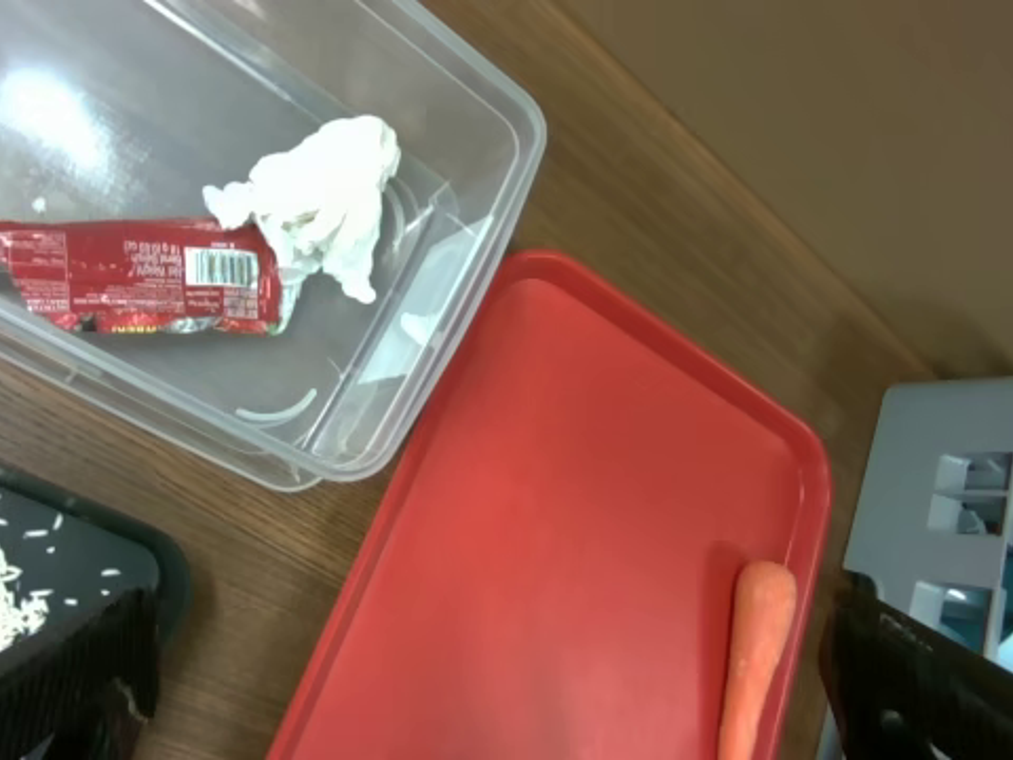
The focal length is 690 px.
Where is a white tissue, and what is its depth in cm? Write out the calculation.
Position in the image: (309, 197)
Opposite edges: (227, 184), (381, 212)
Apparent size = sqrt((381 - 227)**2 + (212 - 184)**2) = 157 px
Physical size ~ 6.9 cm
Depth = focal length * physical size / apparent size = 690 * 6.9 / 157 = 30.3 cm
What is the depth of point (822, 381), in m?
0.52
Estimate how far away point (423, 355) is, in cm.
26.1
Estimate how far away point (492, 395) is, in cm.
38.4
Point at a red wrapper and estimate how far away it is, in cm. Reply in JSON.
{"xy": [171, 275], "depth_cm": 29.3}
